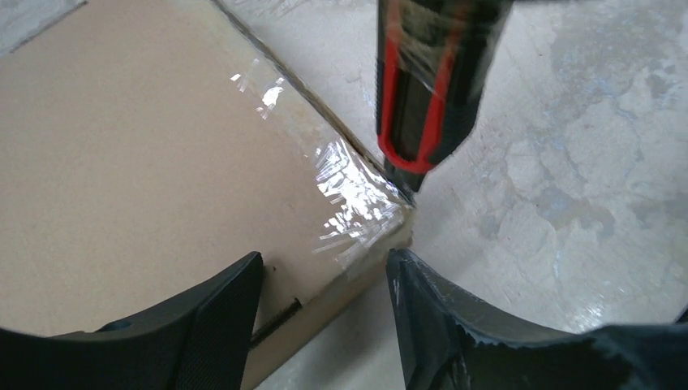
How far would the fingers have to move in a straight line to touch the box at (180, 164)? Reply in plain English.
The Euclidean distance from the gripper fingertips to the box is 9.6 centimetres.
